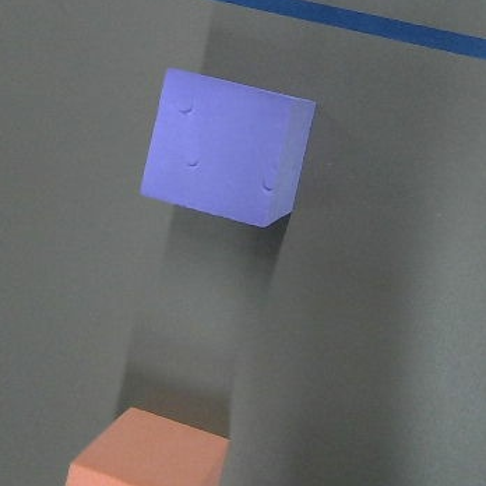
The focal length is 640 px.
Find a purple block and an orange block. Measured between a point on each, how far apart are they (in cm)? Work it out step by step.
Purple block: at (229, 141), depth: about 29.2 cm
Orange block: at (145, 451), depth: about 33.1 cm
Gap across the image: about 16.7 cm
Depth gap = 33.1 - 29.2 = 3.9 cm
Total distance = sqrt(gap across the image^2 + depth gap^2) = sqrt(16.7^2 + 3.9^2) = 17.1 cm
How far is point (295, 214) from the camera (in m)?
0.349
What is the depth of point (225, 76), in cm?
35.2
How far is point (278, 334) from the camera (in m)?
0.353
